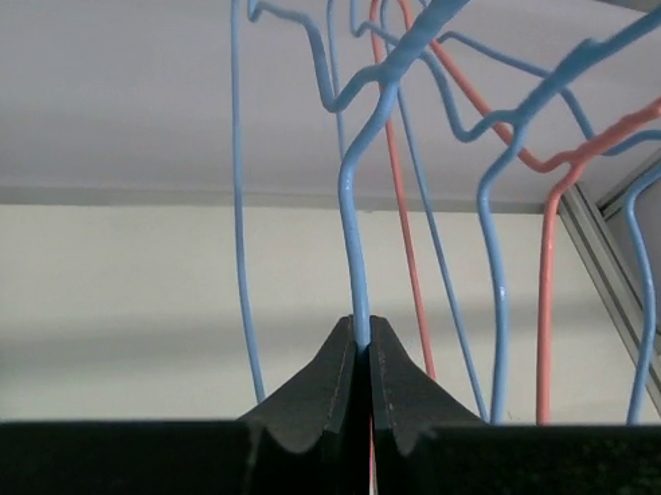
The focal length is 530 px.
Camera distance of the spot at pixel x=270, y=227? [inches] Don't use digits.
twenty-five inches
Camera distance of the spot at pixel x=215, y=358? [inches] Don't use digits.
twenty-one inches
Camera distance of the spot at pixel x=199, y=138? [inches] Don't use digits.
twenty-three inches
